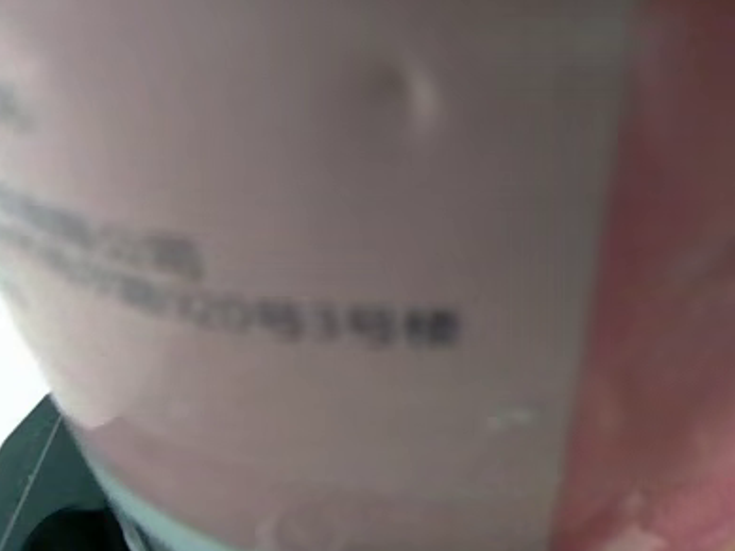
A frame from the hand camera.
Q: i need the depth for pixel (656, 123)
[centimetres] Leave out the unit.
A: 4.1
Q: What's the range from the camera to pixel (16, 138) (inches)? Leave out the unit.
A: 1.8
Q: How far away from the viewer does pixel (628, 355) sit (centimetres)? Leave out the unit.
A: 4.9
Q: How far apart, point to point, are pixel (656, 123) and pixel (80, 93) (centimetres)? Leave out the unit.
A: 3.3
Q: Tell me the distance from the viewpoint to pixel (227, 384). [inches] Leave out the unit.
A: 2.0
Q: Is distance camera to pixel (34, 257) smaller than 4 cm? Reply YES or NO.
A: NO
